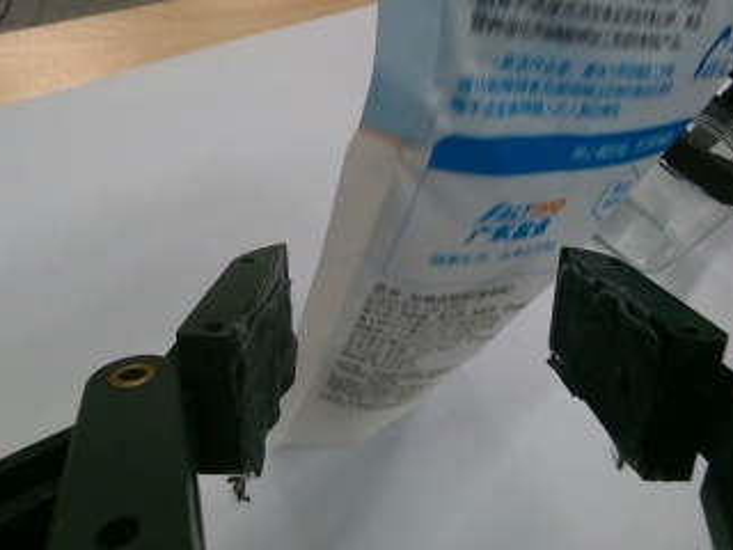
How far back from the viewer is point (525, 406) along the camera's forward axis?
229 millimetres

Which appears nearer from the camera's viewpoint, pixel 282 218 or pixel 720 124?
pixel 282 218

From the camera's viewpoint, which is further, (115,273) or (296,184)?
(296,184)

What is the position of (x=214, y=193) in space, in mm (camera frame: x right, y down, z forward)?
(-78, -41, 255)

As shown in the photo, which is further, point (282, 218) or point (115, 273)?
point (282, 218)

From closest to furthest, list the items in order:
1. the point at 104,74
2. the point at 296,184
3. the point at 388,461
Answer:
1. the point at 388,461
2. the point at 296,184
3. the point at 104,74

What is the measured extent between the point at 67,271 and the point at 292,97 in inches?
6.81

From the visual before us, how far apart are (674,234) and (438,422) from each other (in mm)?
179

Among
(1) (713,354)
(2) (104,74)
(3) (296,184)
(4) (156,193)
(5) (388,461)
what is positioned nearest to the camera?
(1) (713,354)

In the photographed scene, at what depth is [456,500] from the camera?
19.6cm

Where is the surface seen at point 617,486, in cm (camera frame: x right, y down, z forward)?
(11.1, 9.4, 21.7)

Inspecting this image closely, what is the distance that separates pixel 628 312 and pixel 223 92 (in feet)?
0.934

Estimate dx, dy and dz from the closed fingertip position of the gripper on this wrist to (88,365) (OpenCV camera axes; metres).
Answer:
(-0.117, 0.033, 0.079)

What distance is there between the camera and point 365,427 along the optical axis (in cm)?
18.6

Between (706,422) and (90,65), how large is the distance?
0.367 meters

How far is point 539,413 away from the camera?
0.749ft

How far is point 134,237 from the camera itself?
0.228 metres

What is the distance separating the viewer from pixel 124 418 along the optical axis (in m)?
0.061

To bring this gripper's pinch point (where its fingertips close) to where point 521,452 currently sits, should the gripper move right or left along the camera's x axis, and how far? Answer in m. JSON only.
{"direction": "right", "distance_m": 0.056}

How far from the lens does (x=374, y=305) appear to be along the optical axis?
0.121 meters

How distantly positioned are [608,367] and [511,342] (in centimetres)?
17.3

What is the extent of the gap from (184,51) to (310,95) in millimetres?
103

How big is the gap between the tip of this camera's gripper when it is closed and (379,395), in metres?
0.061

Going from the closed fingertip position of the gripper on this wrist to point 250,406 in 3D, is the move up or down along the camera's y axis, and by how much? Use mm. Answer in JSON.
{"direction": "down", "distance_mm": 18}

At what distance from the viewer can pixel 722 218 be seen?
261mm

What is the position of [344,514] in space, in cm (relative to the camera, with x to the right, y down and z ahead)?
(-0.8, 8.8, 18.3)

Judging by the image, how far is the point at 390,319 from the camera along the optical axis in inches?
4.97
